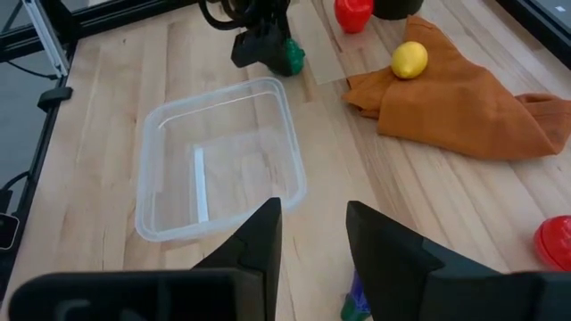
Operator: Suppose scene points in front of the lens get negative z values. Which object's z is the maximum of the two, the red pepper at column 351, row 16 or the red tomato at column 551, row 239?
Robot: The red tomato
Operator: If the image were rotated 180 degrees, which side of the red pepper at column 351, row 16 would the red tomato at column 551, row 239 be on, right or left?
Robot: Left
Operator: If pixel size alone were used to judge real size, would that method underestimate or overestimate the red pepper at column 351, row 16 relative to the red tomato at column 551, row 239?
Robot: Underestimate
Operator: Would taping a card over the right half of the image leave the orange cloth at column 451, row 110 mostly uncovered?
Robot: No
Operator: The arm sets a ruler down so it separates the red pepper at column 351, row 16 from the red tomato at column 551, row 239. Which side of the ruler is the red pepper at column 351, row 16 on in the image, left or right?
Robot: Left
Operator: A horizontal line sweeps up the photo from the bottom edge. Which of the red pepper at column 351, row 16 or the red tomato at column 551, row 239 does it touch first?
Robot: The red tomato
